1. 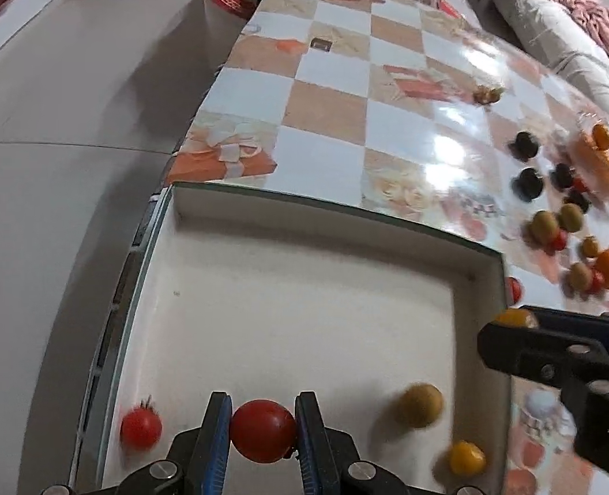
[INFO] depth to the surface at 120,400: 5.5 in
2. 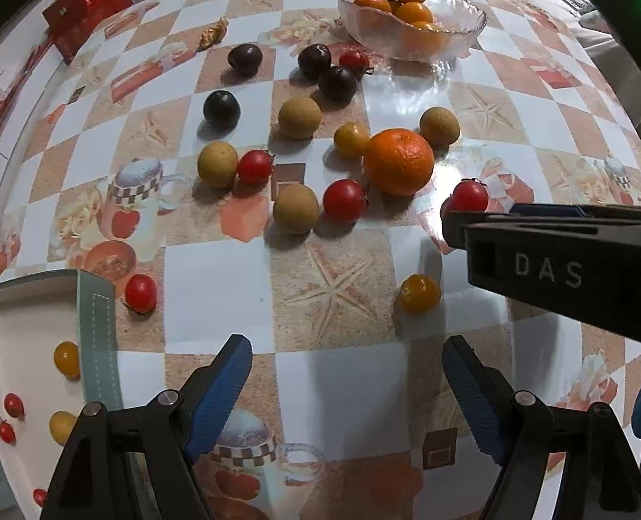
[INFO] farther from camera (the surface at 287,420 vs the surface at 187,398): The surface at 287,420
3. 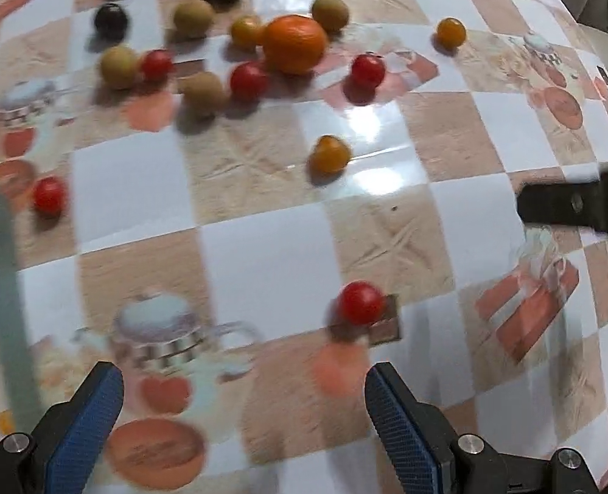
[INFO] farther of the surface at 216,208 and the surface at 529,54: The surface at 529,54
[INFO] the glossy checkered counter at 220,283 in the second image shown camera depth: 6.0 in
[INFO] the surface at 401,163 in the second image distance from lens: 5.4 in
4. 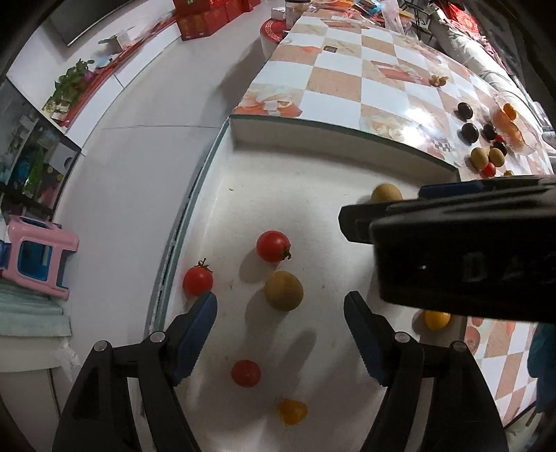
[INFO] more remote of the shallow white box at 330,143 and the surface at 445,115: The surface at 445,115
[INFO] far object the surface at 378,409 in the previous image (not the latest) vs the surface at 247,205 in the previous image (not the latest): The surface at 247,205 in the previous image (not the latest)
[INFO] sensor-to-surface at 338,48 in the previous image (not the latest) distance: 8.8 in
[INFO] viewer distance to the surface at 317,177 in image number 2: 6.6 in
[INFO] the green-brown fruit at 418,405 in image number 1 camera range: 6.4 in
